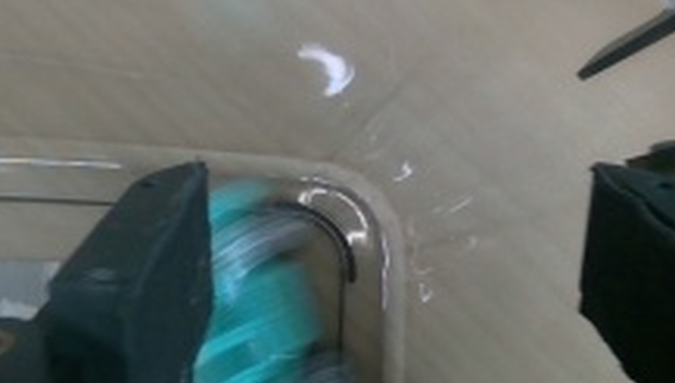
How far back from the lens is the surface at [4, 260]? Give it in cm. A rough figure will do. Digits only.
19
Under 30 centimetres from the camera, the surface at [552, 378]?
yes
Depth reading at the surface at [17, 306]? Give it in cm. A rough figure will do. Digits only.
19
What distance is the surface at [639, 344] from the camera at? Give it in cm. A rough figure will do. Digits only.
9
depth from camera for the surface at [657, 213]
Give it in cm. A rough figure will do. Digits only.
8
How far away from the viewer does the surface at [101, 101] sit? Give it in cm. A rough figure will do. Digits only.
20
